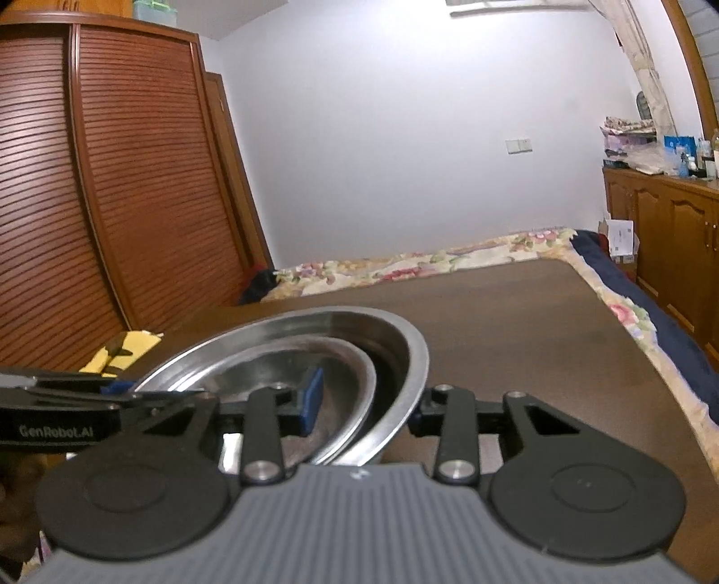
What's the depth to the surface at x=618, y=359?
Approx. 20 centimetres

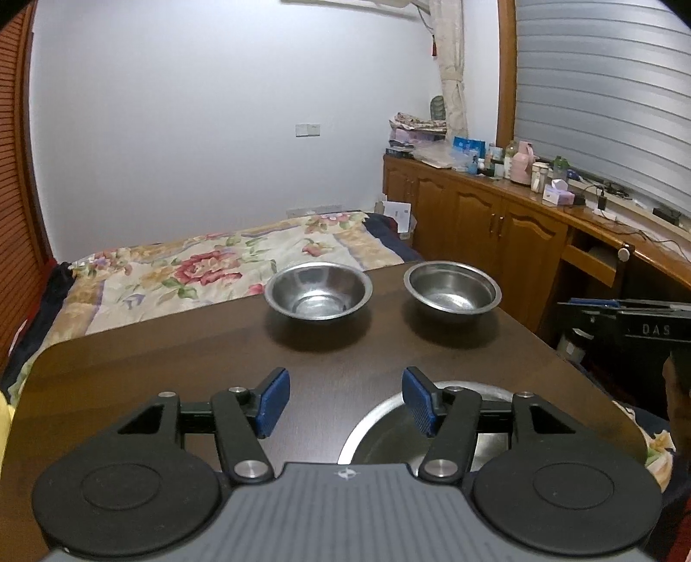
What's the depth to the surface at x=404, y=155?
Approx. 205 centimetres

